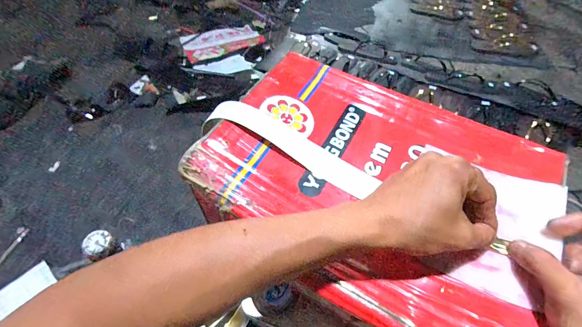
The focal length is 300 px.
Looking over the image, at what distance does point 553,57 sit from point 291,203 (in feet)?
4.920

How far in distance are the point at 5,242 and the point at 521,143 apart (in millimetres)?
1071

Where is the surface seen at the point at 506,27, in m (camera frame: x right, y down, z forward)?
(0.967, -0.609, 1.339)

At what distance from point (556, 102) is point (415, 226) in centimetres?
108.3

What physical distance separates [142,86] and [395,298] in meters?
1.053

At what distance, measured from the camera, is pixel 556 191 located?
29.1 centimetres

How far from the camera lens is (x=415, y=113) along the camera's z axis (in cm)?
36.7

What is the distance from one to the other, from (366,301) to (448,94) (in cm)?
100.0

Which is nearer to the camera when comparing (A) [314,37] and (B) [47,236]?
(B) [47,236]

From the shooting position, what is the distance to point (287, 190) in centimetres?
31.3

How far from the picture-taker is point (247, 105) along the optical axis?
350 mm

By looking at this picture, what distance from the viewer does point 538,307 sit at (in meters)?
0.227

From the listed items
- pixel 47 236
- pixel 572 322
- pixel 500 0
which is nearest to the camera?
pixel 572 322

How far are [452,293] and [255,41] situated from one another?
4.072ft

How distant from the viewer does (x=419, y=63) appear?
1176mm

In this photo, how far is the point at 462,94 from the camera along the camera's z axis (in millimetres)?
1060

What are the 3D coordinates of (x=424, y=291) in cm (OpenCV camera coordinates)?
(11.8, 11.3, 26.4)

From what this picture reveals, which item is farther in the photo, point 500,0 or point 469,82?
point 500,0

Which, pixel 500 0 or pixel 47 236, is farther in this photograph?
pixel 500 0

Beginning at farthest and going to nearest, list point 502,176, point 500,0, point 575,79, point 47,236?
point 500,0 → point 575,79 → point 47,236 → point 502,176

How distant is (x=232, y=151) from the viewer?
0.318m

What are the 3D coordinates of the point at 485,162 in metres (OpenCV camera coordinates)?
(0.218, -0.002, 0.335)

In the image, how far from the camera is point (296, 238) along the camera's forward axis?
0.730ft
